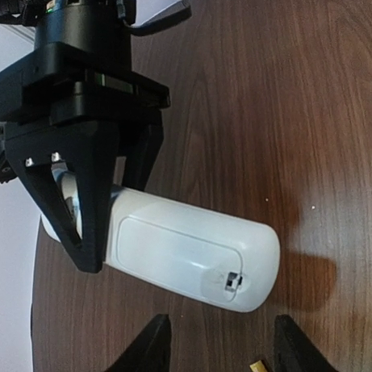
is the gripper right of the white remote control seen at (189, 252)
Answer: Yes
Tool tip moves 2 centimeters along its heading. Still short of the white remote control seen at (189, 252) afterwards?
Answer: Yes
